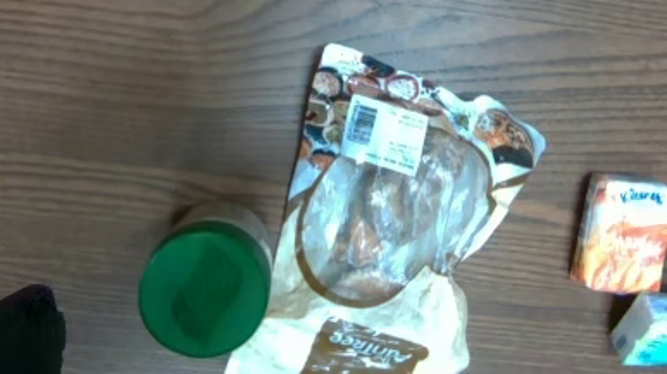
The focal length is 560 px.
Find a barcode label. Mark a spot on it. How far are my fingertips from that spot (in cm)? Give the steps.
Where the fingertips would meet: pixel (333, 319), depth ≈ 9.5 cm
Barcode label: pixel (388, 128), depth ≈ 34.0 cm
Ahead = object depth − fingertip depth = 34.0 − 9.5 = 24.5 cm
Right of the fingertips ≈ 3.1 cm
Down from the fingertips ≈ -3.0 cm
Total distance = √(ahead² + right² + down²) = √(24.5² + 3.1² + (-3.0)²) = 24.9 cm
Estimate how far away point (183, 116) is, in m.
0.358
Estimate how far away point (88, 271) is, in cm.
35.6
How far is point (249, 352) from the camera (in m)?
0.343
